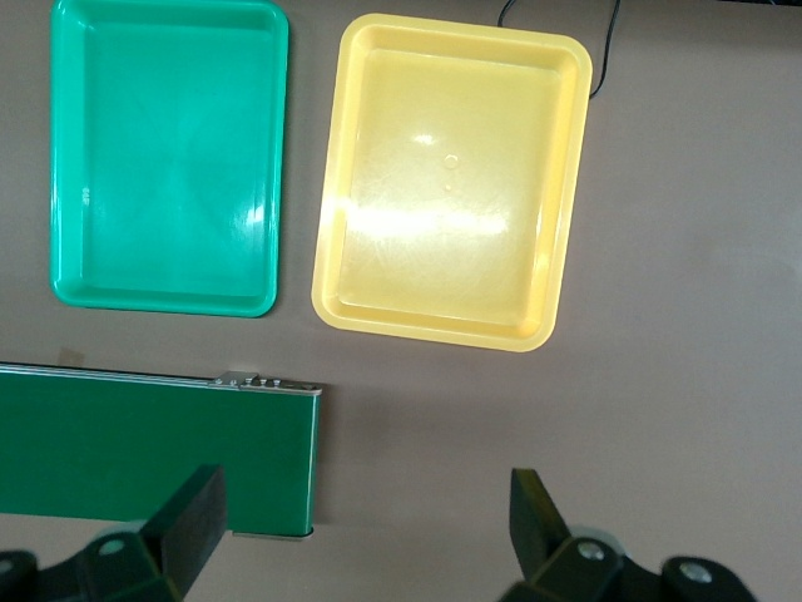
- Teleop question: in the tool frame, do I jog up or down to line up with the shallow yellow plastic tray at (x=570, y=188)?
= up
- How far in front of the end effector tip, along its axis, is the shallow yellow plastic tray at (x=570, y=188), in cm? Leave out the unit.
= 36.3
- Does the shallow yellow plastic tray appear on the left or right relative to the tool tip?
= right
